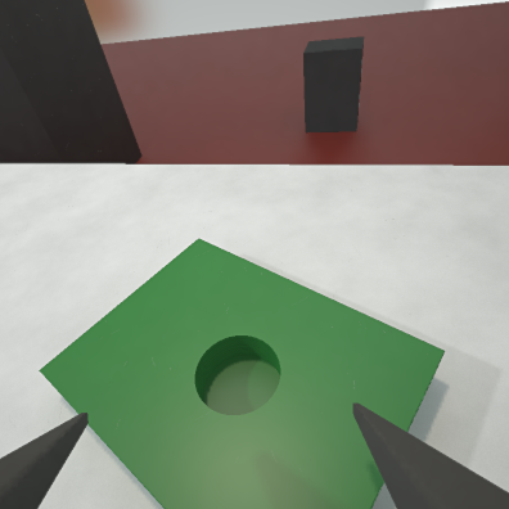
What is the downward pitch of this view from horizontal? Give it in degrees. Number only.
42
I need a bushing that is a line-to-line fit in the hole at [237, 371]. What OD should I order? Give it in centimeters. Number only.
4.8
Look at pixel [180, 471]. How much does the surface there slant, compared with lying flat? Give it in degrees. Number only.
0
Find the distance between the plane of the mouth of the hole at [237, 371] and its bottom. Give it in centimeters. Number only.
2.2
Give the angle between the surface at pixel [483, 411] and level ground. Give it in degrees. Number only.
0
